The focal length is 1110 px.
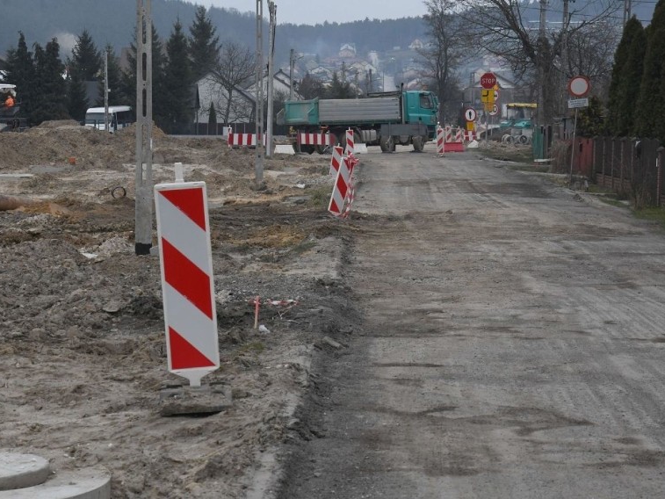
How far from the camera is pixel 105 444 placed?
585 centimetres

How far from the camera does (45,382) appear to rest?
23.7ft

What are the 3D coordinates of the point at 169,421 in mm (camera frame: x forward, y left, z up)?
(6343, 930, -983)

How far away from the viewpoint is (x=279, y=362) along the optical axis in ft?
25.8

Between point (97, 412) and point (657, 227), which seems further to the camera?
point (657, 227)

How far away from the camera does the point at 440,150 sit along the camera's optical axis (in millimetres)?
49525

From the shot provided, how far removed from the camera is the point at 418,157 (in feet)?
155

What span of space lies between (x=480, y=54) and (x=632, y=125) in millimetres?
21918

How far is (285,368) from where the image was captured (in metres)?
7.57

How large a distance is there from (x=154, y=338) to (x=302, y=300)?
218cm

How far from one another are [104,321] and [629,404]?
4.48 metres

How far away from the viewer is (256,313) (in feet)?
30.7

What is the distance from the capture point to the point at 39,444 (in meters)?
5.82

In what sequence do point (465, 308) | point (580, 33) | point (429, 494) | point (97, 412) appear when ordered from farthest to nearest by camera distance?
point (580, 33) → point (465, 308) → point (97, 412) → point (429, 494)

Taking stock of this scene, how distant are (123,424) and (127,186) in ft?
78.3

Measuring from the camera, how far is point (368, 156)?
49009 mm

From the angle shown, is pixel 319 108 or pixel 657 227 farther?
pixel 319 108

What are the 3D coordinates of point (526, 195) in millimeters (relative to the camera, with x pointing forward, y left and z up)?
(26368, -4609, 1283)

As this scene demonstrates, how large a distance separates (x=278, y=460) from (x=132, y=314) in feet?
14.2

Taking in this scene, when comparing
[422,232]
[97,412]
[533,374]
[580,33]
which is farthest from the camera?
[580,33]

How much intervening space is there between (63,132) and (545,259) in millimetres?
38735

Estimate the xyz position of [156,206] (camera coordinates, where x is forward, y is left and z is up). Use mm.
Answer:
(6624, 1050, 260)

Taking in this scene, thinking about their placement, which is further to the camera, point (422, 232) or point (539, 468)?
point (422, 232)
